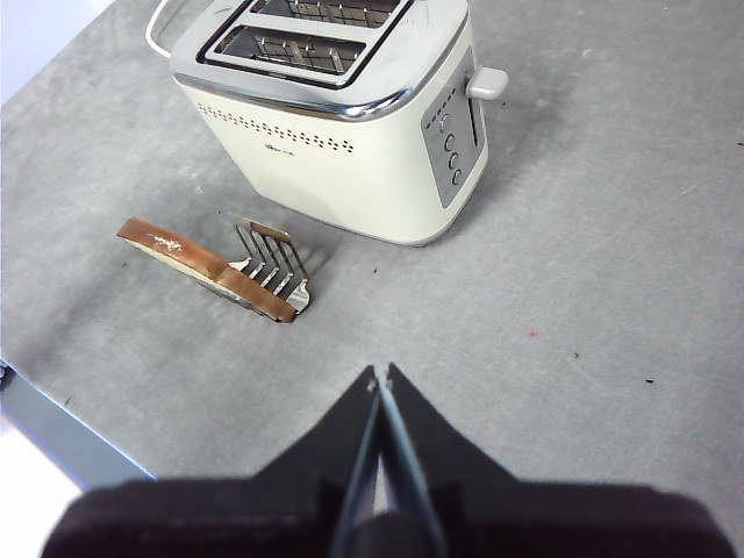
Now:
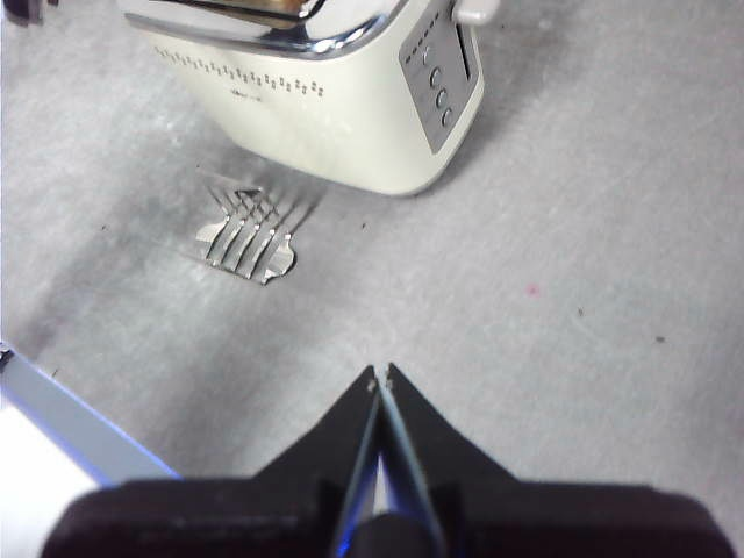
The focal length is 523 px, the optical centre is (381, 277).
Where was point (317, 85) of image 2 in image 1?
[348, 143]
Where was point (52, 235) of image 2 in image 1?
[74, 270]
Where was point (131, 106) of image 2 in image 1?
[158, 156]
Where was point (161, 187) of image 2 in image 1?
[182, 230]
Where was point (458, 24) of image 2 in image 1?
[470, 99]
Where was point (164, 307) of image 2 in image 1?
[181, 341]
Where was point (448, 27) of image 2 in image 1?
[462, 101]
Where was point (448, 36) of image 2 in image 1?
[461, 108]
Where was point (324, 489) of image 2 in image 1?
on the gripper
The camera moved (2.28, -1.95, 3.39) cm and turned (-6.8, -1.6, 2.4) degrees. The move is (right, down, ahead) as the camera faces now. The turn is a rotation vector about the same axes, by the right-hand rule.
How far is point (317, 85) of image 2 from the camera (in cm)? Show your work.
In image 1: (348, 143)
Lens distortion: small
Corrected for the turn = (348, 143) rotated by (6.8, 1.6, -2.4) degrees = (355, 76)
Parallax in x = 355 - 317 = 38 px
Pixels from centre = 355 - 381 = -26 px
Depth = (focal length * move right - pixels from centre * move ahead) / parallax = (523 * 2.28 - (-26) * 3.39) / 38 = (1192.44 - (-88.14)) / 38 = 1280.58 / 38 = 33.7 cm
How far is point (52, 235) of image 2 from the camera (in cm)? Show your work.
In image 1: (74, 270)
Lens distortion: small
Corrected for the turn = (74, 270) rotated by (6.8, 1.6, -2.4) degrees = (90, 221)
Parallax in x = 90 - 52 = 38 px
Pixels from centre = 90 - 381 = -291 px
Depth = (focal length * move right - pixels from centre * move ahead) / parallax = (523 * 2.28 - (-291) * 3.39) / 38 = (1192.44 - (-986.49)) / 38 = 2178.93 / 38 = 57.3 cm
